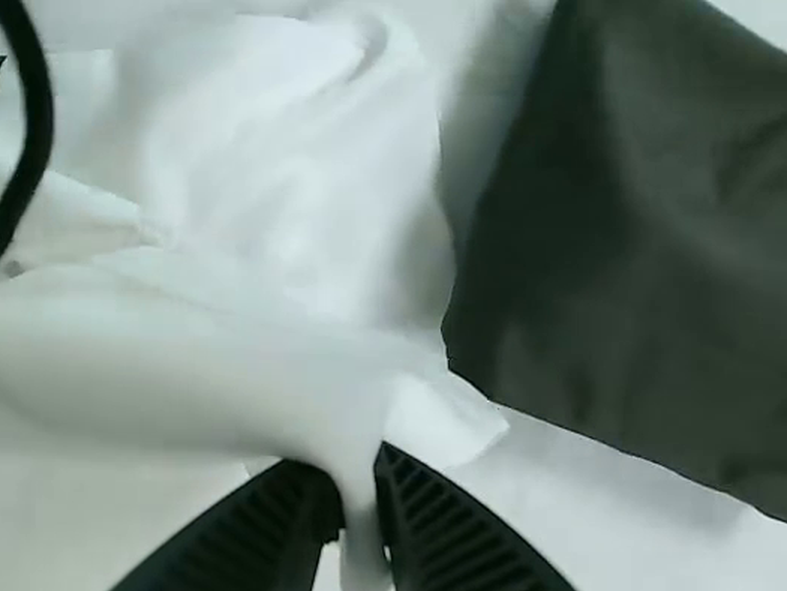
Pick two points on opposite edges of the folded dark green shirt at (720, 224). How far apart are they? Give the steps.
Actual size ≈ 14.3 cm
Endpoints: (634, 455), (785, 52)
Size in pixels = sqrt((785 - 634)^2 + (455 - 52)^2) = 430 px
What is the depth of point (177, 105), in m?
0.21
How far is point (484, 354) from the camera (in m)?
0.20
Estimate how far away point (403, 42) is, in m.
0.23
